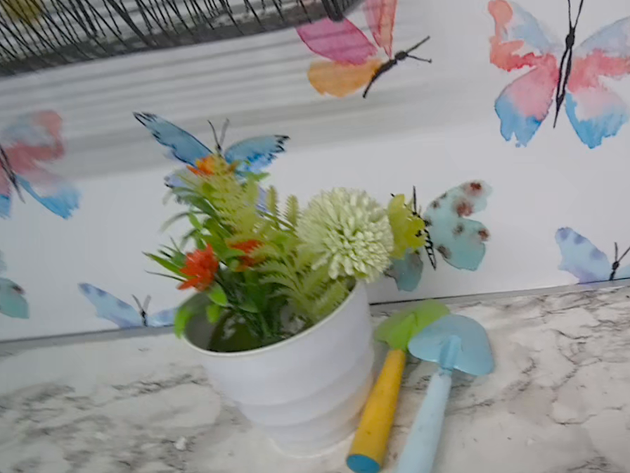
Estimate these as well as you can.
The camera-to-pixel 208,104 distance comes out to 49cm.
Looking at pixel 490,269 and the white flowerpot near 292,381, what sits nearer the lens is the white flowerpot near 292,381.
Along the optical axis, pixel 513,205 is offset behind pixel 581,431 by 14cm.
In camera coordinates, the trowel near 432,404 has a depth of 33cm.
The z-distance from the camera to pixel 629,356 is 33cm.
